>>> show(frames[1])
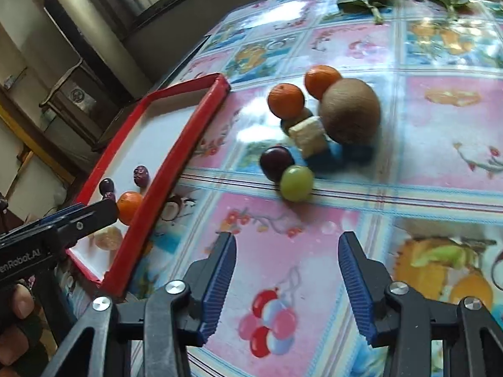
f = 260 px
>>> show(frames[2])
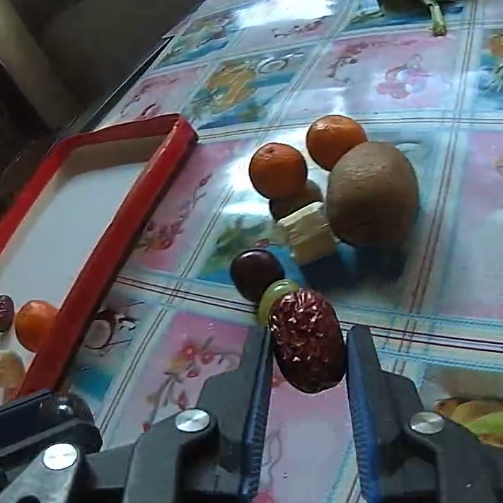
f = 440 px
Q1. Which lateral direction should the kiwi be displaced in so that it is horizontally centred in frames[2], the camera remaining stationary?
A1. Left

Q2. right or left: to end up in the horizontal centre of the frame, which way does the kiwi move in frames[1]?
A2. Left

